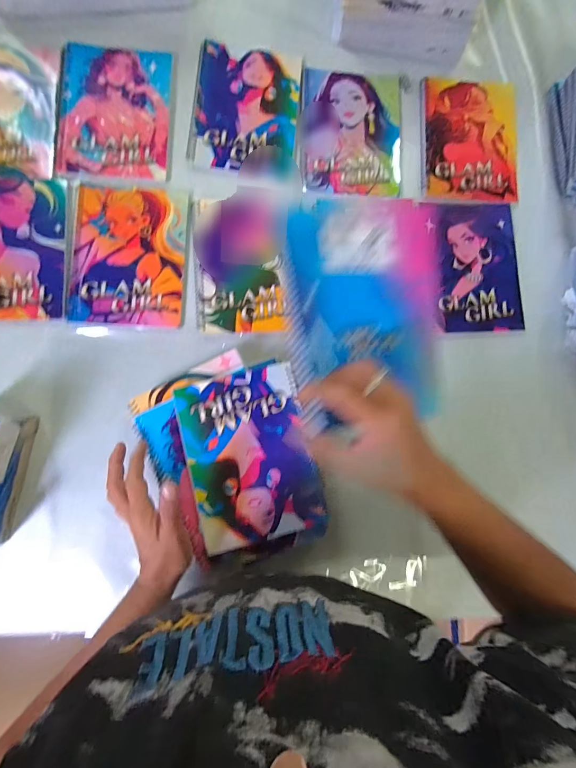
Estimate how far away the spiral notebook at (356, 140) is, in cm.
50.4
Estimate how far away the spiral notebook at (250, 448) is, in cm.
40.1
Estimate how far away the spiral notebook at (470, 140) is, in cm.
51.7
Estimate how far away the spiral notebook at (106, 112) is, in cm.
47.8
